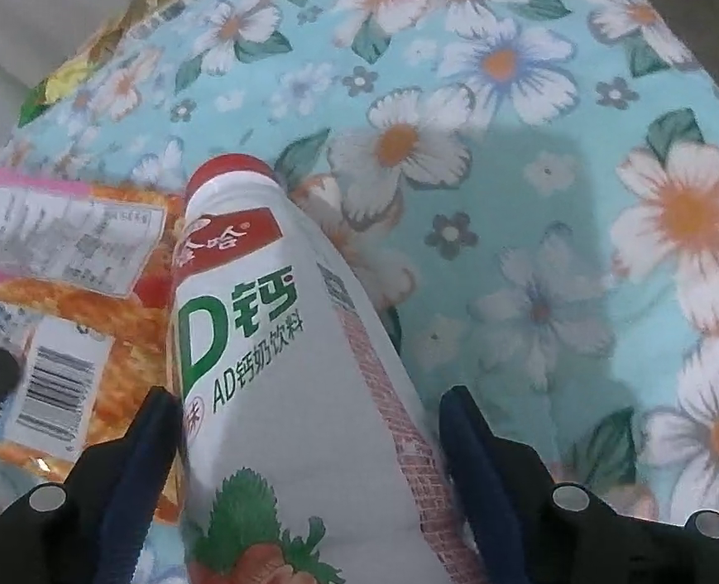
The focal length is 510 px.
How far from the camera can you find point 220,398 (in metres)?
0.102

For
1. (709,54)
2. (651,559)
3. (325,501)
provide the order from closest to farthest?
(651,559)
(325,501)
(709,54)

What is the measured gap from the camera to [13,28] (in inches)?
37.73

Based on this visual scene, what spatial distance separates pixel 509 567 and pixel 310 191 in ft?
0.634

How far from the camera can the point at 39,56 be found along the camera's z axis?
41.79 inches

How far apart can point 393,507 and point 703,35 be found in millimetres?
916

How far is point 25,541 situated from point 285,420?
0.053 meters

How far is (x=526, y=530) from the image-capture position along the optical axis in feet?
0.235

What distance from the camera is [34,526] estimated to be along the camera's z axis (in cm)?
6.0

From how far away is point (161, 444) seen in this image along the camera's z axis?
0.098m

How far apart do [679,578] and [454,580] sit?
0.039 metres

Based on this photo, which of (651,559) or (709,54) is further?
(709,54)

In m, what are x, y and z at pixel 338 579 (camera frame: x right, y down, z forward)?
(-0.002, 0.047, 0.075)

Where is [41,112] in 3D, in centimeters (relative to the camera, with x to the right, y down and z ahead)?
(-34.5, -19.8, 46.0)

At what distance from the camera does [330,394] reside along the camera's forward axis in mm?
99

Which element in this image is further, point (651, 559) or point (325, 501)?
point (325, 501)

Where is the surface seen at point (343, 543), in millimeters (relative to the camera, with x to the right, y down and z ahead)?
(-2, 43, 79)

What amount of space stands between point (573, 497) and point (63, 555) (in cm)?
8.1

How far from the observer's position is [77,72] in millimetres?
448

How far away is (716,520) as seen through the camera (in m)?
0.065

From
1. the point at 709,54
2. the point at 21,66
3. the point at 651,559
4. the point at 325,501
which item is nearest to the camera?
the point at 651,559

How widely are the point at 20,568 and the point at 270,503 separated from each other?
45 millimetres
